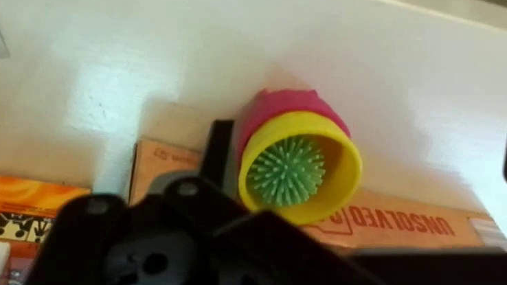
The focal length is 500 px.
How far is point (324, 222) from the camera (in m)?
0.276
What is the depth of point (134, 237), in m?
0.109
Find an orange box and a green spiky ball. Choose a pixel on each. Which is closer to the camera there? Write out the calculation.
Orange box: at (384, 220), depth: about 29.6 cm
Green spiky ball: at (286, 171), depth: about 25.8 cm
Depths: 25.8 < 29.6
Closer to the camera: green spiky ball
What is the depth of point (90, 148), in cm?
27.5
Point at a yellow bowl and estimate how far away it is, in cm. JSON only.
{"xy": [308, 124], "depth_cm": 23.1}
